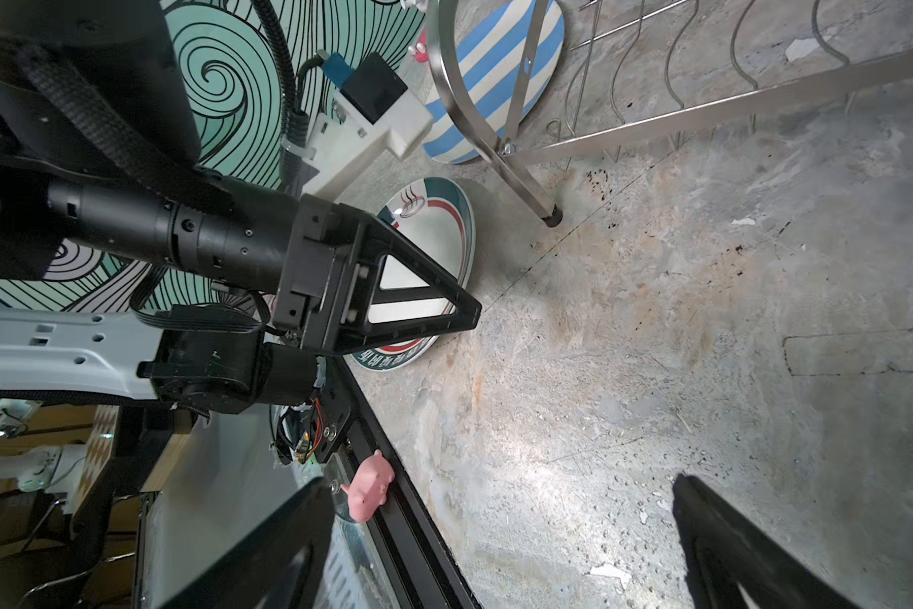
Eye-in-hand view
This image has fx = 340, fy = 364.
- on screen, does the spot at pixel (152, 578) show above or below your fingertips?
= below
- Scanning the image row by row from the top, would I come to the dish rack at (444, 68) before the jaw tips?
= yes
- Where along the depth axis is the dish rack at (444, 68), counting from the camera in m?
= 0.187
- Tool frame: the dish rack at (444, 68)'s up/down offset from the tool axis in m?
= up: 0.109
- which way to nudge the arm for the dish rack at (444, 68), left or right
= left
